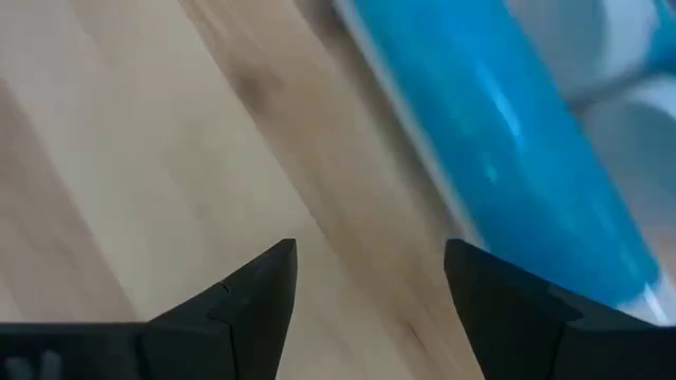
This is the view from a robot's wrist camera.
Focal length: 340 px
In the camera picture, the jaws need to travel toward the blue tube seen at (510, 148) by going up.
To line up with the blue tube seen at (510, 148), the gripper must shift right.
